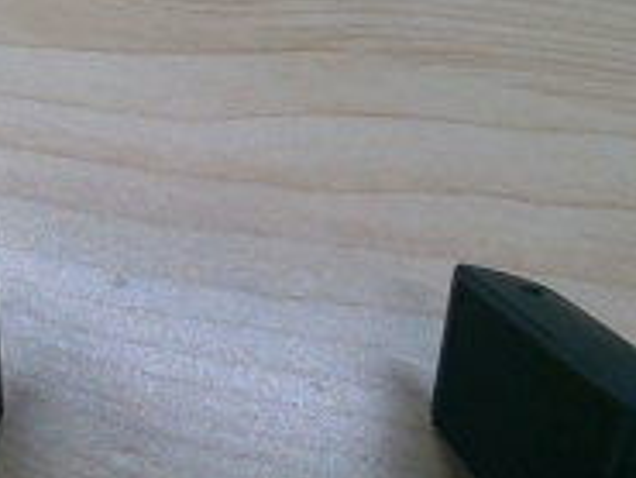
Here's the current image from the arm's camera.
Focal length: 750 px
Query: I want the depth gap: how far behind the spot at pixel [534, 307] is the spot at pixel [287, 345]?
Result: about 26 mm
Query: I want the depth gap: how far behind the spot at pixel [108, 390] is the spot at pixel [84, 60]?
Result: about 33 mm
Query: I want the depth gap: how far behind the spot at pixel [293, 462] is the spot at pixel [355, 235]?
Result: about 23 mm
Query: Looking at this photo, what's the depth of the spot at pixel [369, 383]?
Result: about 113 mm
